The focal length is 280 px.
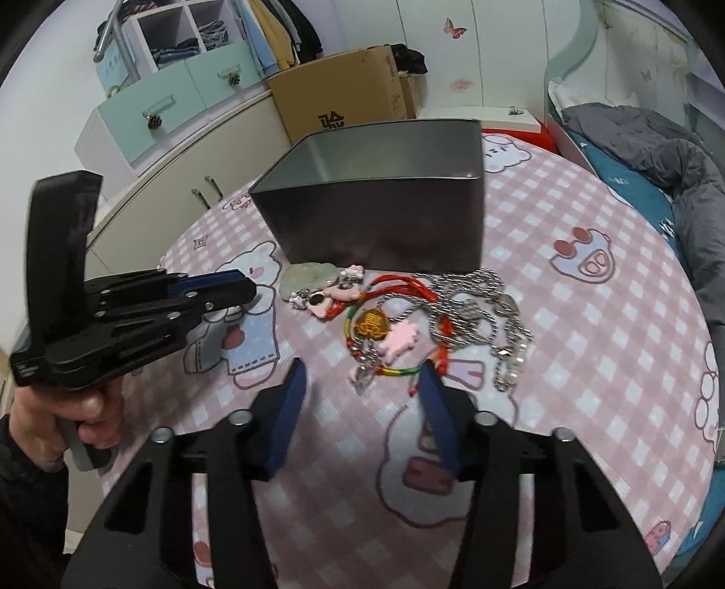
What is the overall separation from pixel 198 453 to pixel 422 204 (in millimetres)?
140

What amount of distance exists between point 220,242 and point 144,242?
518 mm

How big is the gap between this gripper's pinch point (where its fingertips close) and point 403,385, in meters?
0.021

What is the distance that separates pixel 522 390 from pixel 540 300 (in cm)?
5.6

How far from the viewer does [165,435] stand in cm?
6.2

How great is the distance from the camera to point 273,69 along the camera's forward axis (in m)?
0.876

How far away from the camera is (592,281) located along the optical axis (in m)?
0.134

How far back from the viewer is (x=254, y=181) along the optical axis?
1.140 ft

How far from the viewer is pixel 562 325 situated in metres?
0.125

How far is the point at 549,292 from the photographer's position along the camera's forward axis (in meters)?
0.139

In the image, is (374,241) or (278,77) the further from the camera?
(278,77)

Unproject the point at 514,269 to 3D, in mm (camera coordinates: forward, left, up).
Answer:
(156, -95, 16)

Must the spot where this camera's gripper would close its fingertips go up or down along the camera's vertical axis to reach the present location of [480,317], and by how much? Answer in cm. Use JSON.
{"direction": "up", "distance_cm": 2.5}

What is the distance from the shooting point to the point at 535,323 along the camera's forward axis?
5.16 inches

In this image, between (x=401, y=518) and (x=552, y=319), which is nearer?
(x=401, y=518)

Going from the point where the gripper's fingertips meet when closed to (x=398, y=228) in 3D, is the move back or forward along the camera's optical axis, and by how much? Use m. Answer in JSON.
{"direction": "forward", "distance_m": 0.020}

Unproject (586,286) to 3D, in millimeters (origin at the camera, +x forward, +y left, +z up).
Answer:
(134, -141, 6)

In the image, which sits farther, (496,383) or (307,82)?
(307,82)

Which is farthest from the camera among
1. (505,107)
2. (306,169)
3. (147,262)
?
(505,107)

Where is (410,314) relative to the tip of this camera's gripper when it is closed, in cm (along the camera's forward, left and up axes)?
(2.7, -2.7, 2.6)

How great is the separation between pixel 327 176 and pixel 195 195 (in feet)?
2.518

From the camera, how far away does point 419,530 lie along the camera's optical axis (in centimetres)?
8.6

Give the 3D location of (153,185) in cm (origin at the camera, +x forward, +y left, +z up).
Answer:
(55.5, 55.9, 29.6)

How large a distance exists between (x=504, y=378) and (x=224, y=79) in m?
1.226

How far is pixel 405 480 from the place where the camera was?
103 mm

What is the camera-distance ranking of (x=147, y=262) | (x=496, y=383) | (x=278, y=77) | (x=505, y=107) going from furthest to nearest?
1. (x=505, y=107)
2. (x=278, y=77)
3. (x=147, y=262)
4. (x=496, y=383)

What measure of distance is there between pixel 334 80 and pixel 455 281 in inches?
38.61
